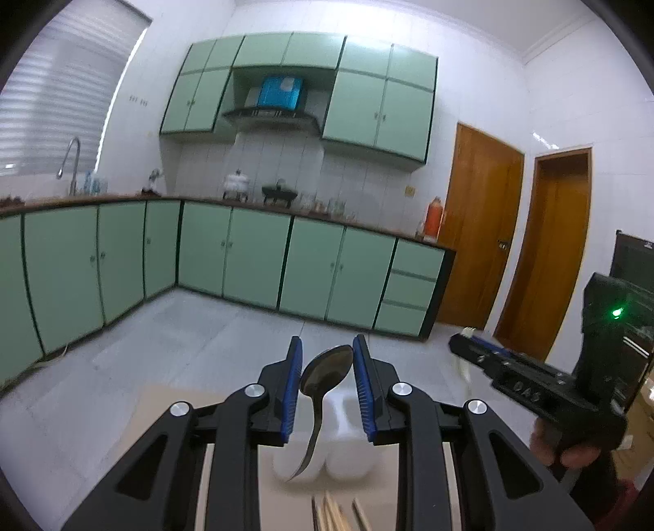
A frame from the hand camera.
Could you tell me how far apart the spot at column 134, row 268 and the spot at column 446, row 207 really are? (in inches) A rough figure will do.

Straight line: 100 inches.

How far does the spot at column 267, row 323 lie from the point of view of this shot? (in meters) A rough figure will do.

It's 1.71 meters away.

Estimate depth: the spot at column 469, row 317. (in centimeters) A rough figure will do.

Depth: 232 centimeters.

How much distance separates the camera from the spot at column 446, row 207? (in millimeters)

It's about 2061 millimeters away.

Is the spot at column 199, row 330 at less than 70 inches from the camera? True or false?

true

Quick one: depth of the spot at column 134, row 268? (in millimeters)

I'd say 1284 millimeters.

